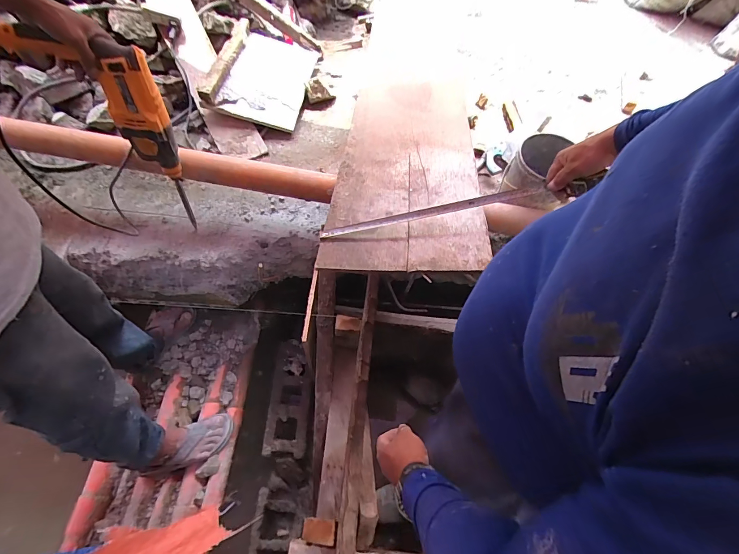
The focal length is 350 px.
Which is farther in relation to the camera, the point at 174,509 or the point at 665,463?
the point at 174,509

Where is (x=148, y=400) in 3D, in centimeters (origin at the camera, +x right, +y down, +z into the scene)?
(-69.9, 39.2, 112.3)

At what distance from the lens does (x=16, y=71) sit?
1032mm

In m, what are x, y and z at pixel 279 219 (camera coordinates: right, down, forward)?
(-0.270, -0.172, 1.062)

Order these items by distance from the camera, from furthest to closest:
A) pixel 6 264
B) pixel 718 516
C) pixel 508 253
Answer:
pixel 6 264 > pixel 508 253 > pixel 718 516

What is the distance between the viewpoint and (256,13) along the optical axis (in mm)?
1261

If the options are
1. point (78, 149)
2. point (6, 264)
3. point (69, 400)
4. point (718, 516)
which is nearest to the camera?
point (718, 516)

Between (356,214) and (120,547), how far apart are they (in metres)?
0.713

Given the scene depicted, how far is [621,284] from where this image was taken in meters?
0.177

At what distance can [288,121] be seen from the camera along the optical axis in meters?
1.216

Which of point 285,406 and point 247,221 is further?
point 285,406

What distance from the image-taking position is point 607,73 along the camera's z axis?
147.7cm

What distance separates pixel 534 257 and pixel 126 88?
72.5 cm

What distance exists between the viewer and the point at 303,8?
4.510 ft

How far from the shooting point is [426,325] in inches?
39.46

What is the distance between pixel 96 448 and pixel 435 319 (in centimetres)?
84.3

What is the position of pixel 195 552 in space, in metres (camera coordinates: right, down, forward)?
(-0.319, 0.504, 0.648)

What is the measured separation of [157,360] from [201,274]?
36.4 cm

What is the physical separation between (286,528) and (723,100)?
1378mm

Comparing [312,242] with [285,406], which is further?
[285,406]

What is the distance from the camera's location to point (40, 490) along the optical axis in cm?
121.4

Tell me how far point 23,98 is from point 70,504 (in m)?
1.337

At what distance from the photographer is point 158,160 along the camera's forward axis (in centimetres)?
78.1
